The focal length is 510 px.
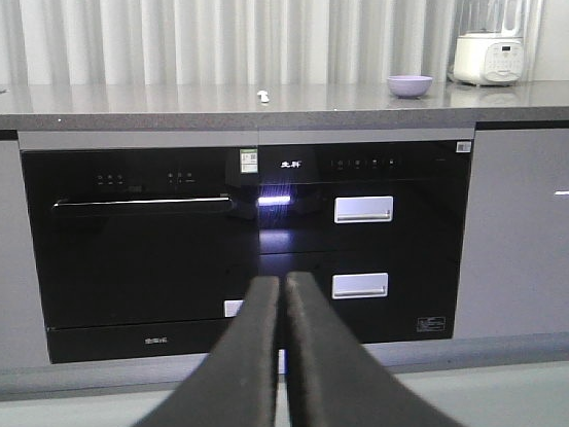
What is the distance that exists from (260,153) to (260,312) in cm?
122.6

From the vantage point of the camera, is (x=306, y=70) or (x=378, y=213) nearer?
(x=378, y=213)

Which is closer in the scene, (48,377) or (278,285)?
(278,285)

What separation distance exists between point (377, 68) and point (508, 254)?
82.8 centimetres

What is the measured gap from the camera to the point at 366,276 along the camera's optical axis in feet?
4.860

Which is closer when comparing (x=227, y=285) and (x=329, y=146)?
(x=329, y=146)

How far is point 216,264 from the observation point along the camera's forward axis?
1403 millimetres

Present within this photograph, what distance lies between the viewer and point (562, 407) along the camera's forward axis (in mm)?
1476

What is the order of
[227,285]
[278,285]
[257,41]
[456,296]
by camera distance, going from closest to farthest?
[278,285], [227,285], [456,296], [257,41]

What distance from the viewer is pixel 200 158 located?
1296mm

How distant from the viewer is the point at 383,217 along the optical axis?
1.419 metres

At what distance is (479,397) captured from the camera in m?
1.517

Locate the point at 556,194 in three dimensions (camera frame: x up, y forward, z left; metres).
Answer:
(0.053, 1.453, -0.762)

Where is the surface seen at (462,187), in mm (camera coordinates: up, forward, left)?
(72, 1416, -491)

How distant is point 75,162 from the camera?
125.4 centimetres

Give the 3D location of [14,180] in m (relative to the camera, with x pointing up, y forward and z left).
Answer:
(0.081, 1.246, 0.658)

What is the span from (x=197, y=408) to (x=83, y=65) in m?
1.941

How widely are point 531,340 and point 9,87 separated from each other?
186.8cm

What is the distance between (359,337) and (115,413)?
0.718 meters

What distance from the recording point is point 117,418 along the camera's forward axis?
4.696 ft

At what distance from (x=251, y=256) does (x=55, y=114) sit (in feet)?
2.014

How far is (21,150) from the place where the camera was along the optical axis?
1226 millimetres

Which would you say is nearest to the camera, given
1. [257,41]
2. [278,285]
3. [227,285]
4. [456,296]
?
[278,285]
